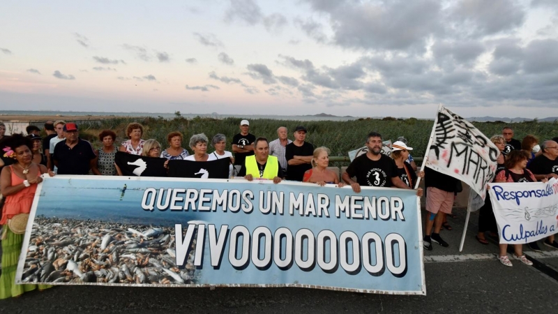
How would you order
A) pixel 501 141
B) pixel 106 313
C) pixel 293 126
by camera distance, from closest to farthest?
pixel 106 313 < pixel 501 141 < pixel 293 126

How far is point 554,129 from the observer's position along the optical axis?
19.2 m

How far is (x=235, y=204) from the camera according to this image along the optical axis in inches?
130

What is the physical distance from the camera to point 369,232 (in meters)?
3.23

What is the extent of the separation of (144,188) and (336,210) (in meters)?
2.27

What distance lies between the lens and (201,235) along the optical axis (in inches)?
123

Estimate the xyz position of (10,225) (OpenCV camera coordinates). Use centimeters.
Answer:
(-295, 76, 315)

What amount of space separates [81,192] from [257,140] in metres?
2.22

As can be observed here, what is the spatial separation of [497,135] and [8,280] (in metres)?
7.64

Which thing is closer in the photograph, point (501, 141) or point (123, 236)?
point (123, 236)

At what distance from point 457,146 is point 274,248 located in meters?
2.84

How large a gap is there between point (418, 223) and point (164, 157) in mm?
3741

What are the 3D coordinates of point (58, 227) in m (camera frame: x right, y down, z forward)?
(-2.44, 0.79, 3.18)

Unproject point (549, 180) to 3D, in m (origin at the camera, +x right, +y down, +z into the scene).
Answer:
(4.35, 0.38, 4.60)

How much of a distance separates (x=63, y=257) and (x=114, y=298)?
0.70 m

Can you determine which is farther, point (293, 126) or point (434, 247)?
point (293, 126)

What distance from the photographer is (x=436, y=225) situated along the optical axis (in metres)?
4.79

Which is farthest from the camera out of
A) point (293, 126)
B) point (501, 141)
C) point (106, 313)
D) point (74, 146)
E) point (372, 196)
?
point (293, 126)

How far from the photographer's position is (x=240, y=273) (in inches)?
118

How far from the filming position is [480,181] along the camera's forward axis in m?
3.99

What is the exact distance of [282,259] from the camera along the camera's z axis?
10.1 feet

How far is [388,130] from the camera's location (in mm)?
17281
